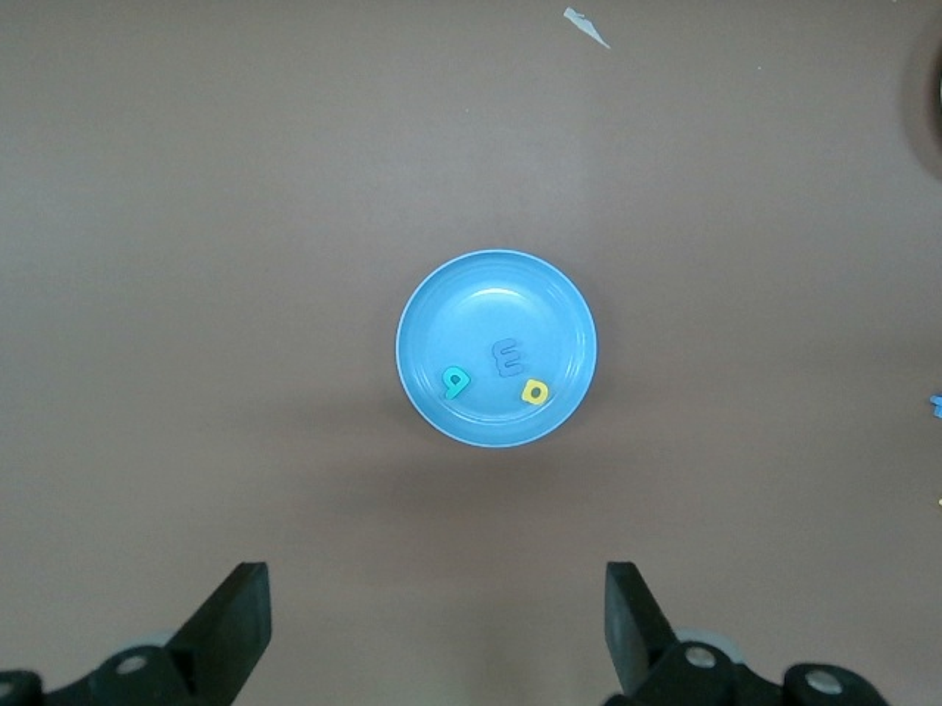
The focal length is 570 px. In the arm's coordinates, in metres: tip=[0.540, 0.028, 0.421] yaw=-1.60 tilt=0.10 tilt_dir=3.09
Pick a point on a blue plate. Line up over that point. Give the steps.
Blue plate: pixel (495, 339)
Spot straight below the gripper: (466, 344)
Error right in the image ≈ 0.029 m
Error up in the image ≈ 0.005 m
Image right, in the arm's axes = (cos(yaw), sin(yaw)) = (cos(-1.60), sin(-1.60)) = (-0.029, -1.000)
Image up, in the arm's axes = (-sin(yaw), cos(yaw)) = (1.000, -0.029)
Move = error right × image right + error up × image up = 0.029 × (-0.029, -1.000) + 0.005 × (1.000, -0.029) = (0.004, -0.029) m
Target = tip + move = (0.540, 0.028) + (0.004, -0.029) = (0.544, -0.001) m
Length of the move = √(0.004² + (-0.029)²) = 0.029 m
Lined up already (within 0.02 m)? 0.029 ≥ 0.02, so no
